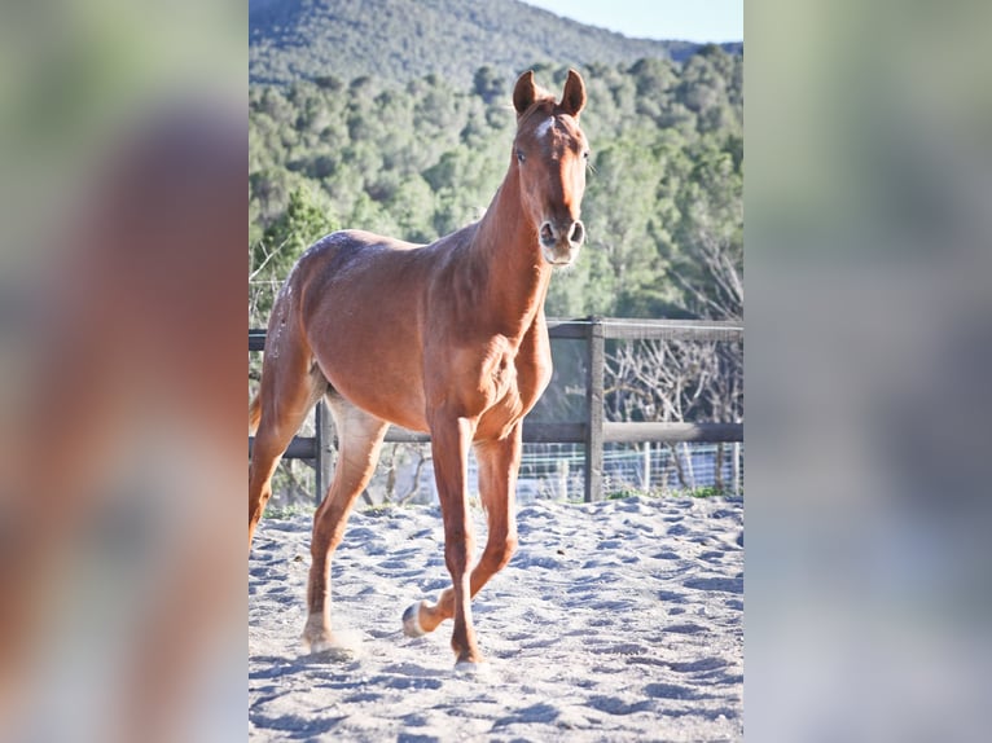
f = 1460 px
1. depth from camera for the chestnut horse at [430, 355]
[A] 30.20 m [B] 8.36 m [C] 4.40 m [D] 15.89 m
C
